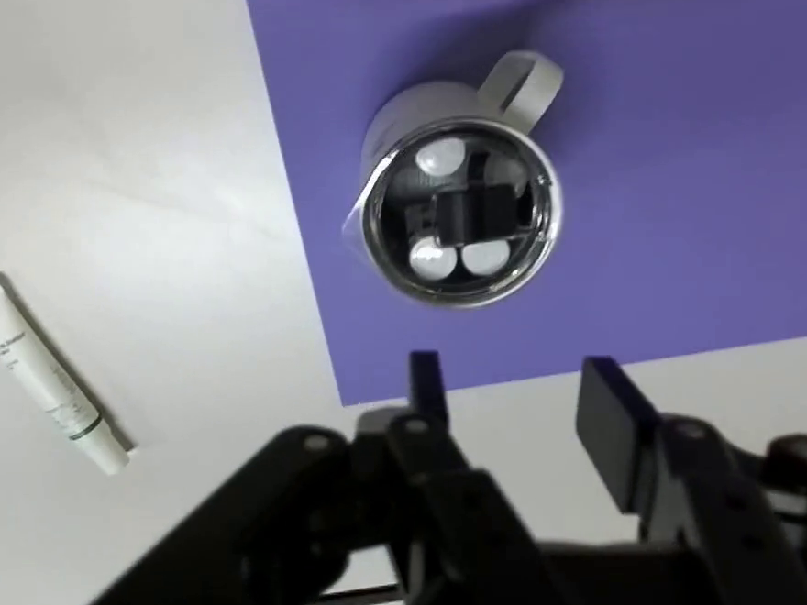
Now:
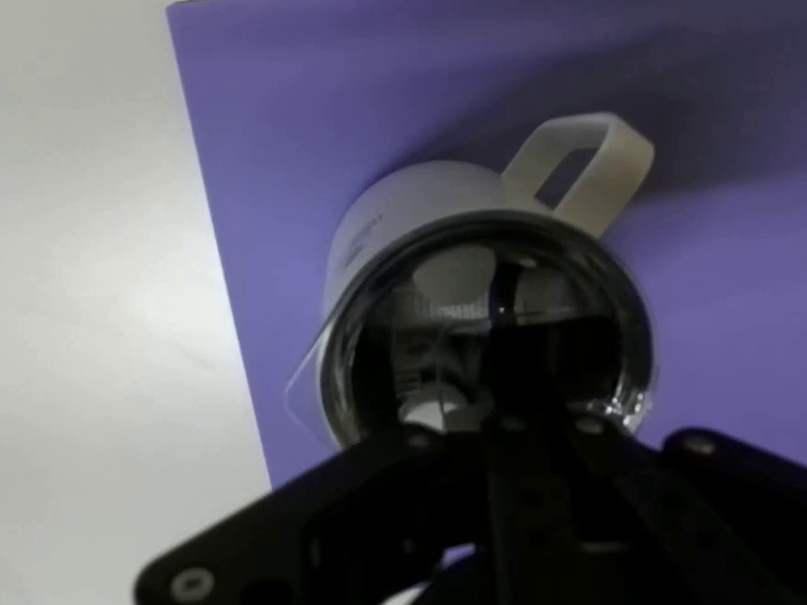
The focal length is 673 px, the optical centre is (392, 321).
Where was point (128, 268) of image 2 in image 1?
[214, 164]
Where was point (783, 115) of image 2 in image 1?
[678, 36]
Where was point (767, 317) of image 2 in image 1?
[669, 182]
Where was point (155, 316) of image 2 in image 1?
[234, 200]
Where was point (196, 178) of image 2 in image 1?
[263, 95]
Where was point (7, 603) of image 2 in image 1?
[128, 422]
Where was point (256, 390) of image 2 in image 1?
[309, 251]
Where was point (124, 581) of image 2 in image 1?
[214, 400]
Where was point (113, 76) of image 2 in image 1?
[201, 21]
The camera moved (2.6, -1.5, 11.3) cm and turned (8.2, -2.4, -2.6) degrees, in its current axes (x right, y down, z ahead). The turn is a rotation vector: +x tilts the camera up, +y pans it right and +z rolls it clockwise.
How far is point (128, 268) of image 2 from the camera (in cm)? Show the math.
Match in image 1: (214, 164)
Lens distortion: small
Corrected for the turn = (214, 164) rotated by (-8.2, 2.4, 2.6) degrees = (253, 257)
Disparity in x = 253 - 128 = 125 px
Pixels from centre = 253 - 392 = -139 px
Depth = (focal length * move right - pixels from centre * move ahead) / disparity = (673 * 2.6 - (-139) * 11.3) / 125 = (1749.8 - (-1570.7)) / 125 = 3320.5 / 125 = 26.6 cm
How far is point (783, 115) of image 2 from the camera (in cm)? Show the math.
Match in image 1: (678, 36)
Lens distortion: small
Corrected for the turn = (678, 36) rotated by (-8.2, 2.4, 2.6) degrees = (708, 153)
Disparity in x = 708 - 783 = -75 px
Pixels from centre = 708 - 392 = 316 px
Depth = (focal length * move right - pixels from centre * move ahead) / disparity = (673 * 2.6 - 316 * 11.3) / (-75) = (1749.8 - 3570.8) / (-75) = -1821 / (-75) = 24.3 cm
